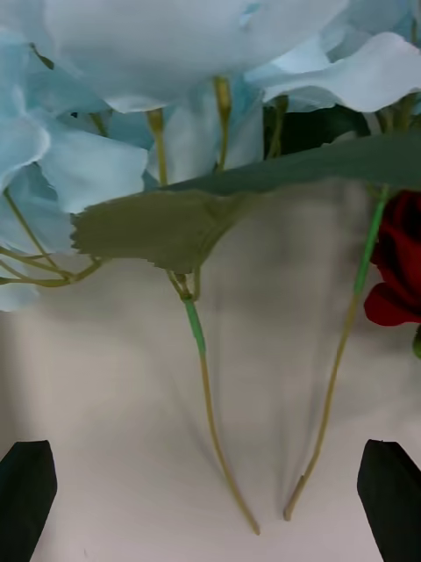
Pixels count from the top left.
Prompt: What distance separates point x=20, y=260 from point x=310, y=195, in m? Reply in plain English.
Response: 0.147 meters

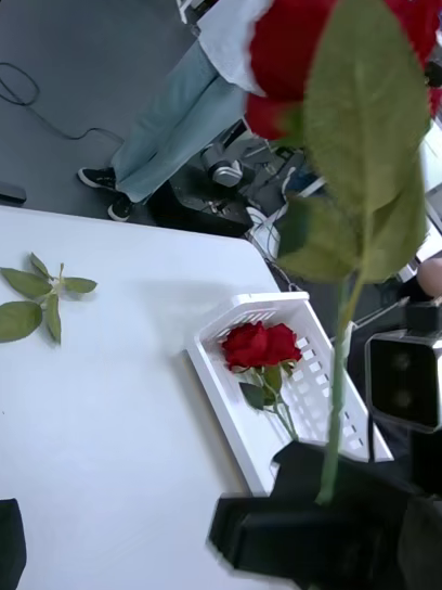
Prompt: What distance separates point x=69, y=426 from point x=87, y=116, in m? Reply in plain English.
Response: 2.073 meters

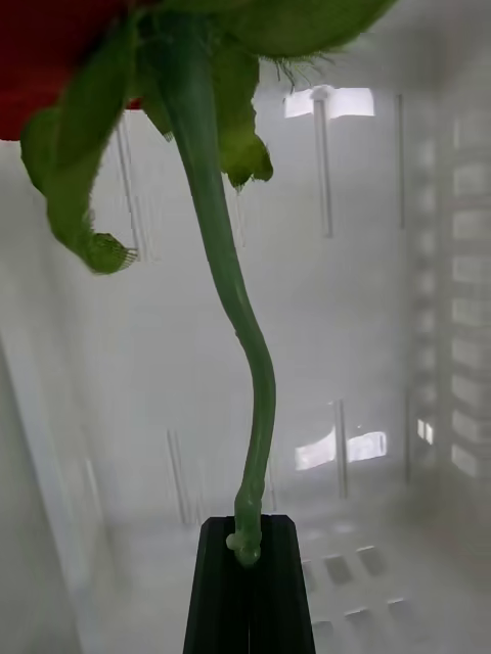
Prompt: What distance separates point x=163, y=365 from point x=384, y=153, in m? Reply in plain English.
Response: 0.177 meters

